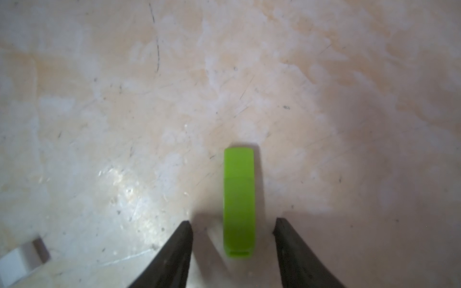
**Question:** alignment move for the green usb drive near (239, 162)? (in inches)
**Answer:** right: 0.1 inches, up: 1.4 inches

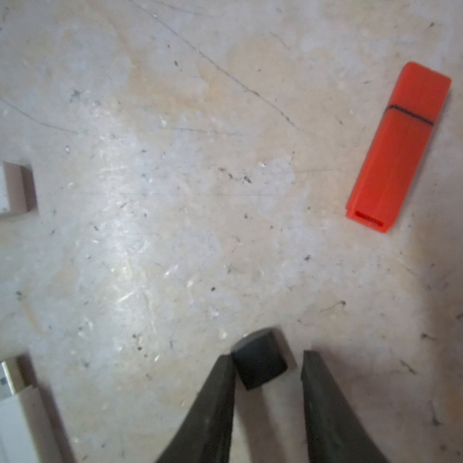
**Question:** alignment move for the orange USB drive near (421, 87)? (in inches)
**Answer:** right: 2.2 inches, up: 3.5 inches

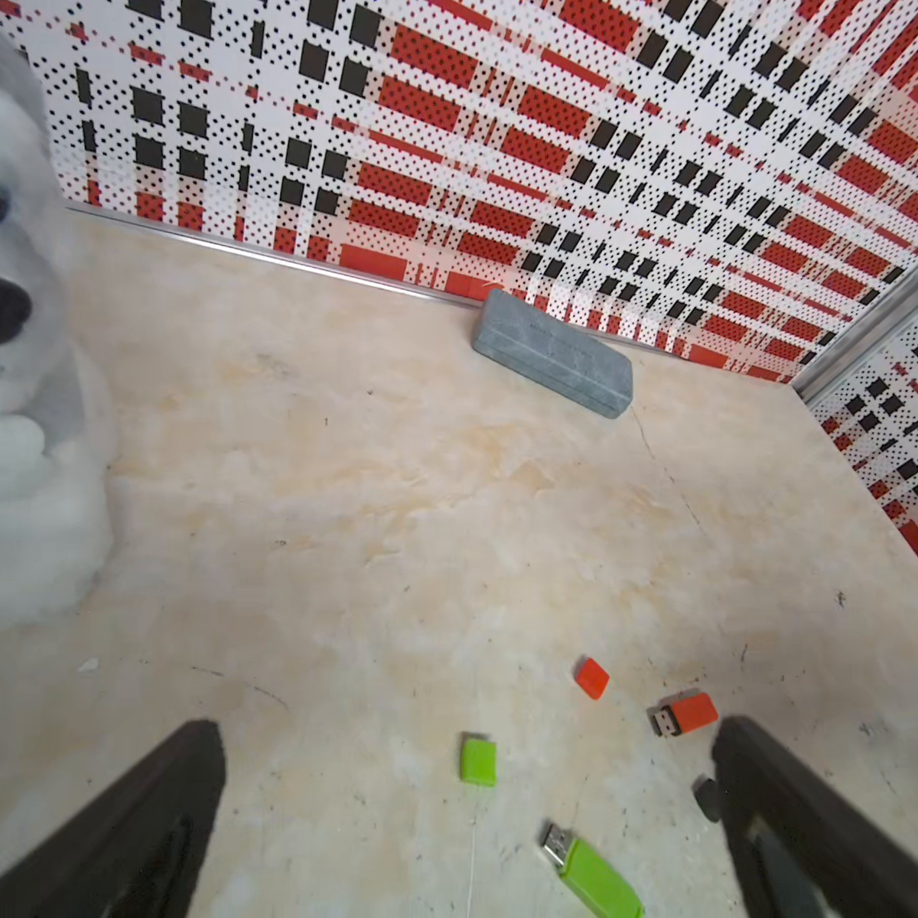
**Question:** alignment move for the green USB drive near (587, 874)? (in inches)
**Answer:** right: 2.4 inches, down: 7.9 inches

